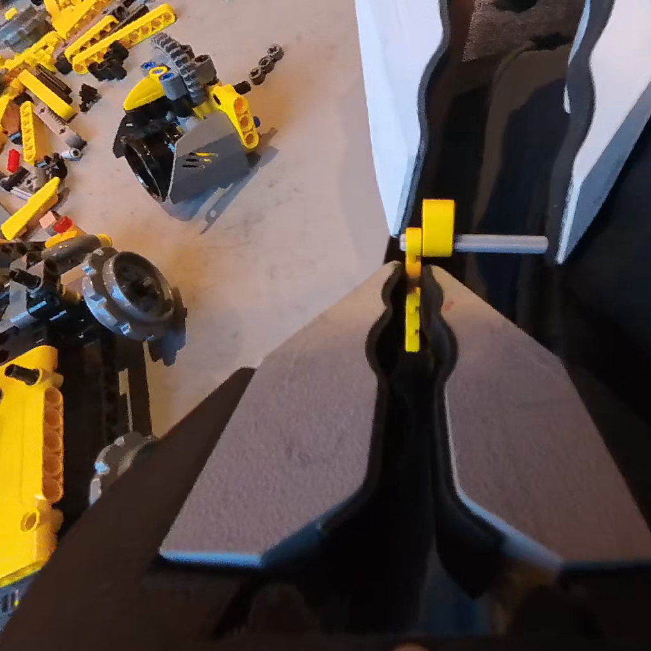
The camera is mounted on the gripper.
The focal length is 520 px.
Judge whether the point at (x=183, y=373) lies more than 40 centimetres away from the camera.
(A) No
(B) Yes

(A) No

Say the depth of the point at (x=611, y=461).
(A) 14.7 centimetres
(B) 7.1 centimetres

(B) 7.1 centimetres

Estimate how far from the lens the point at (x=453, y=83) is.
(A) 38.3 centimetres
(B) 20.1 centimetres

(B) 20.1 centimetres

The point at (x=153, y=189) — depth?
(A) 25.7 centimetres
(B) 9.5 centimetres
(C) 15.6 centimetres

(A) 25.7 centimetres

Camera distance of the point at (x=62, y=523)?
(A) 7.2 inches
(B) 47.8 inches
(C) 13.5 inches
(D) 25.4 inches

(A) 7.2 inches

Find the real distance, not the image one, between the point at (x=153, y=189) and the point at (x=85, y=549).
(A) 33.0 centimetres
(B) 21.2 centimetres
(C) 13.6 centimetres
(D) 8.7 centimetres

(B) 21.2 centimetres

